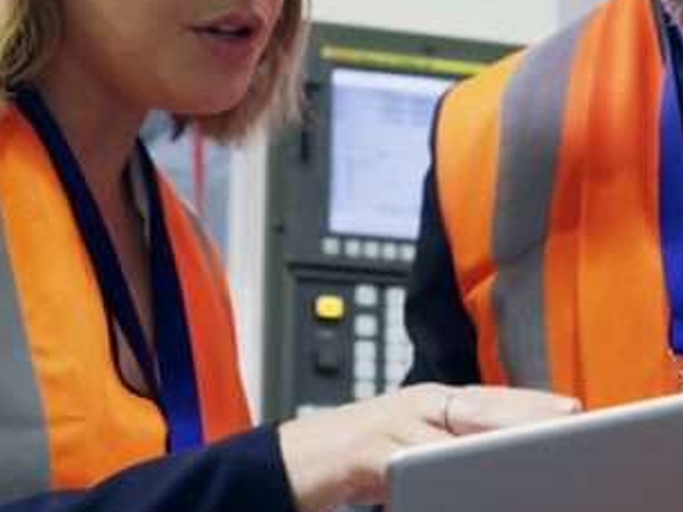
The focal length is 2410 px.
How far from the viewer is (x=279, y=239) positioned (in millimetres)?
2156

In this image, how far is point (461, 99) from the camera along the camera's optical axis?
1.54 m

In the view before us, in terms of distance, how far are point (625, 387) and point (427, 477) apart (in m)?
0.35

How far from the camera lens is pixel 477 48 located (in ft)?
7.53

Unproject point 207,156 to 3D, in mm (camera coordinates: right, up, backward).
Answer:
(-126, 95, -2280)

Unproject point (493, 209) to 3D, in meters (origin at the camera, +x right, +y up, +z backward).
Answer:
(0.09, 0.03, -1.46)

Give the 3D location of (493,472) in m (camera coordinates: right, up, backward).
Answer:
(0.07, -0.09, -1.03)

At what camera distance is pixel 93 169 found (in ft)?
4.88

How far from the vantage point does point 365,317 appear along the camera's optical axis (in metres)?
2.15

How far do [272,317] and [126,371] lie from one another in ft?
2.42

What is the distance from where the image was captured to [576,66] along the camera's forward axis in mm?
1482

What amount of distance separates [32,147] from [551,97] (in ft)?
1.04

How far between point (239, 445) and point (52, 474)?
0.49 ft

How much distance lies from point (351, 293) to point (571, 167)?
748 mm

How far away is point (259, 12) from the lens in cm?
146

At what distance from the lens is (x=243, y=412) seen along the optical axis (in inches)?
60.9

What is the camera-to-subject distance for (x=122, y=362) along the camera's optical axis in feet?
4.60
